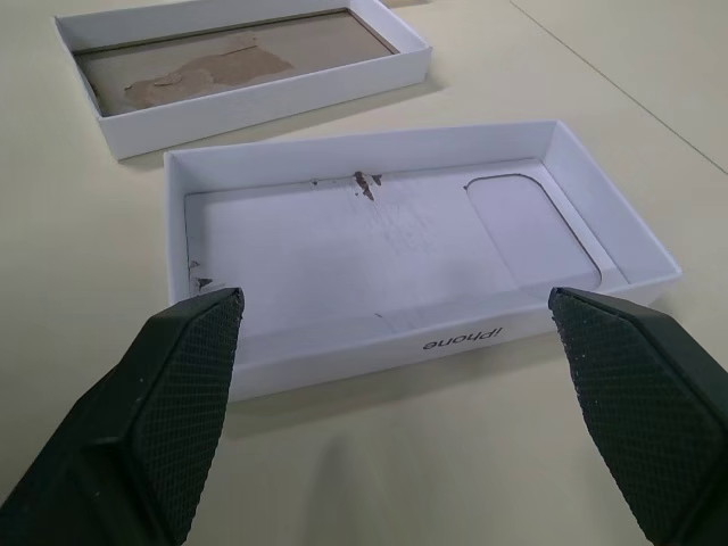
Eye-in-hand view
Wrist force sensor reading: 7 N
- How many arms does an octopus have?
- Eight arms.
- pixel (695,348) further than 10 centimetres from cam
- Nope
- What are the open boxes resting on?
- They are resting on a pale, cream-coloured surface.
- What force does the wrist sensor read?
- The wrist force sensor reads 7 N.
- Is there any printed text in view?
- Yes, there is.
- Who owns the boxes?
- The photo can't show who owns them.
